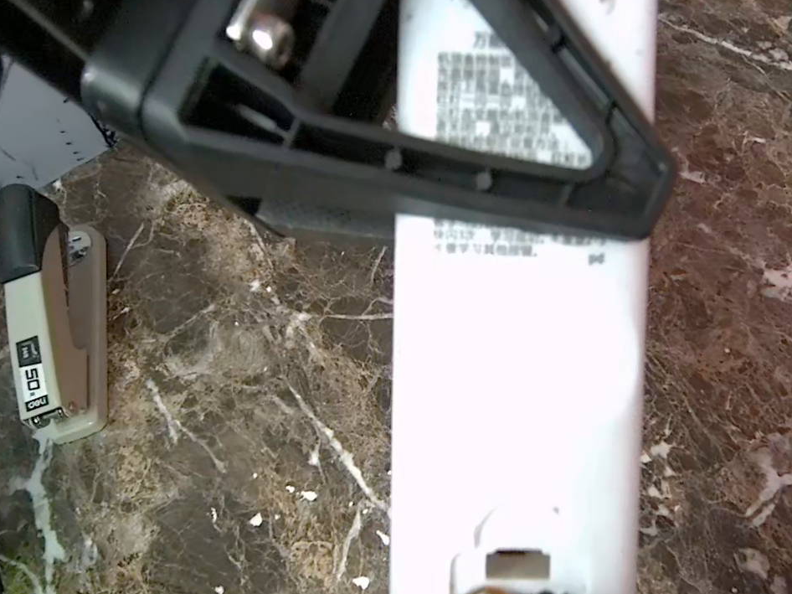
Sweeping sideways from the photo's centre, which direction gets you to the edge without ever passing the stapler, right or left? Right.
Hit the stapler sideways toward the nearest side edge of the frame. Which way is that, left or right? Left.
